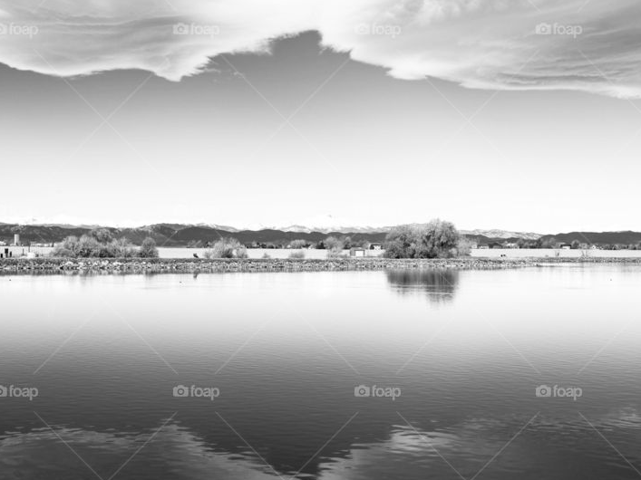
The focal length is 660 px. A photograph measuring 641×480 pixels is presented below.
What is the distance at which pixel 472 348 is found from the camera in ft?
120

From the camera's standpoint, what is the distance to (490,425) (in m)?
21.5

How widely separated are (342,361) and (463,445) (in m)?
13.6

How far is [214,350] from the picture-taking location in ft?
119

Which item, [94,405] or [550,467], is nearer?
[550,467]

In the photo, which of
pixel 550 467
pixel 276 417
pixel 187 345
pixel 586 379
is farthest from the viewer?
pixel 187 345

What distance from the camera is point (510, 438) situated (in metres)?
20.2

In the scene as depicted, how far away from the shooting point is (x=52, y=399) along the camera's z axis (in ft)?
84.0

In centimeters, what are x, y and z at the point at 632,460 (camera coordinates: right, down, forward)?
(871, 618, 1817)

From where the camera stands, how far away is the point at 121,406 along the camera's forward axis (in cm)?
2456

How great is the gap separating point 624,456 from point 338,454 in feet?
26.6

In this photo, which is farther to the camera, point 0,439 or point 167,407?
point 167,407

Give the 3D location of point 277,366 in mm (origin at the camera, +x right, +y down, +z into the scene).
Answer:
(-1986, 5972, 31593)

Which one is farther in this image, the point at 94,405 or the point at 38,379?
the point at 38,379

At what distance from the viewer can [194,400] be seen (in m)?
25.2

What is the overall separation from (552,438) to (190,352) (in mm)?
20747

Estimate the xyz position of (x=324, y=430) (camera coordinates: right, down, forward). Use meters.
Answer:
(0.13, 6.07, 21.23)

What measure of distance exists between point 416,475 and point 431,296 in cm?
5347

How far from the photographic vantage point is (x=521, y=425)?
21.7 metres

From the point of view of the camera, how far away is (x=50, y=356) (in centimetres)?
3478

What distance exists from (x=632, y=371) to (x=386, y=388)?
12185mm

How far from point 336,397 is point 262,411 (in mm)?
3431

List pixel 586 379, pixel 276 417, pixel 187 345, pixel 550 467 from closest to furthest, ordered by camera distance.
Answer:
pixel 550 467 < pixel 276 417 < pixel 586 379 < pixel 187 345
